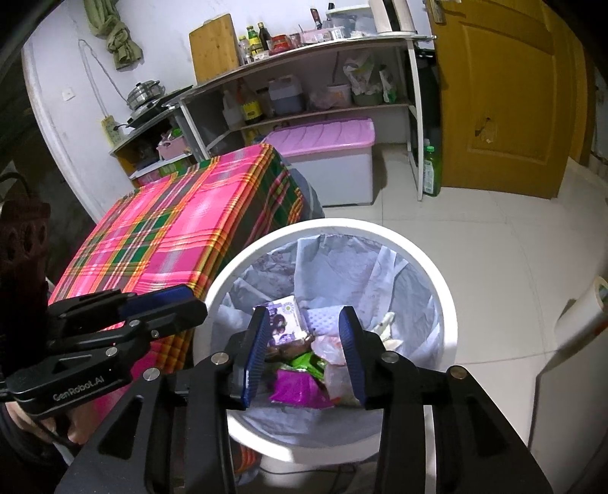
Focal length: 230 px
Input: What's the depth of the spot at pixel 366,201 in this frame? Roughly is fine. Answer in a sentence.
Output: Seen from the camera, the spot at pixel 366,201 lies at a depth of 1.01 meters.
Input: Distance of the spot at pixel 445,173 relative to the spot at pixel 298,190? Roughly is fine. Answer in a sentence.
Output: The vector from the spot at pixel 298,190 to the spot at pixel 445,173 has a length of 0.82 meters.
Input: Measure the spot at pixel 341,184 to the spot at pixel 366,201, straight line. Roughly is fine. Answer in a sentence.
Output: The vector from the spot at pixel 341,184 to the spot at pixel 366,201 has a length of 0.14 meters.
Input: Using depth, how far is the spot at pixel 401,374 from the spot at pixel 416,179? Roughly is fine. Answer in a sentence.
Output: From the spot at pixel 401,374 to the spot at pixel 416,179 it is 1.14 meters.
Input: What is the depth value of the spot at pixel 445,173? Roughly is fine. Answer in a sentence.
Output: The camera sees the spot at pixel 445,173 at a depth of 0.91 meters.
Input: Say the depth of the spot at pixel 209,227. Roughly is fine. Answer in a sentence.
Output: The distance between the lens and the spot at pixel 209,227 is 0.28 meters.
